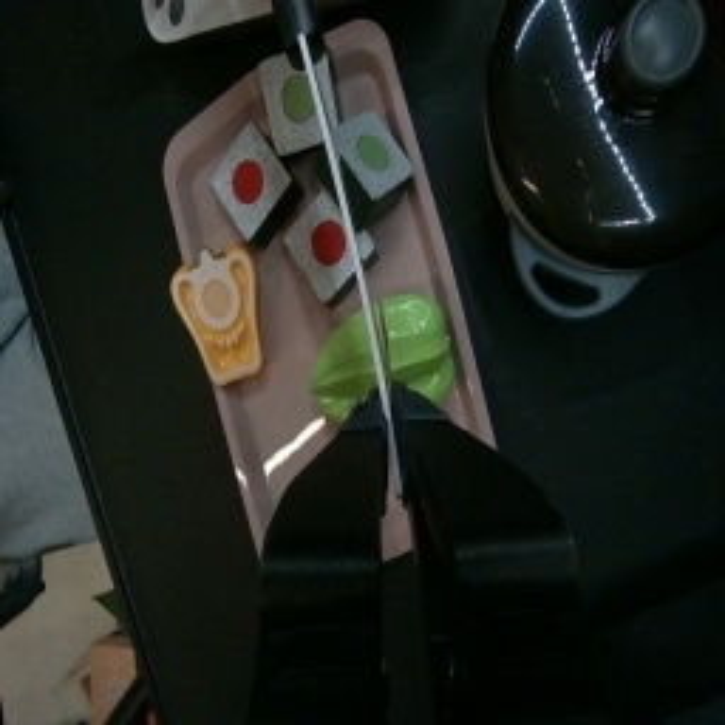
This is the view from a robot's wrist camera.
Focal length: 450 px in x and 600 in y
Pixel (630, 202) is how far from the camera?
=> 7 inches
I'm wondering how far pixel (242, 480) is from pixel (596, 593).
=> 8 inches
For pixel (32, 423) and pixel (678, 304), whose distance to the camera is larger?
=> pixel (32, 423)
